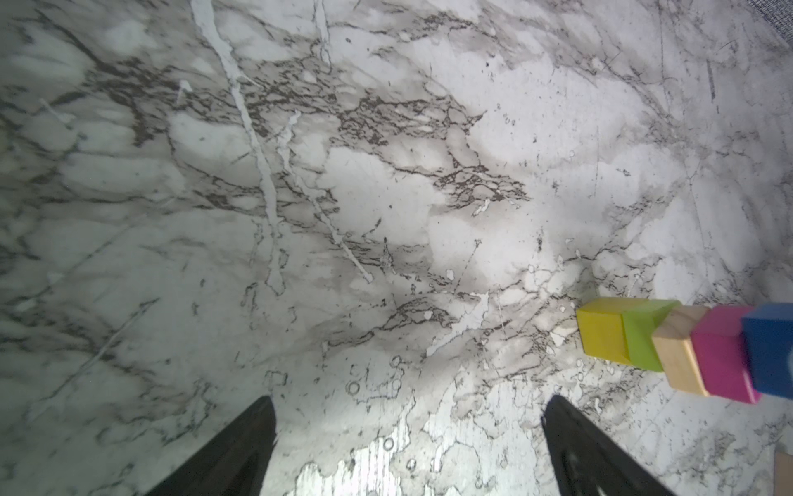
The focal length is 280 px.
Prompt: If the fingertips moved straight toward the magenta cube at (717, 335) and could travel 8 centimeters, would they fall short of it?
Response: Yes.

Prompt: Left or right: which lateral move takes the gripper away from the yellow cube at (601, 327)?
Response: Left.

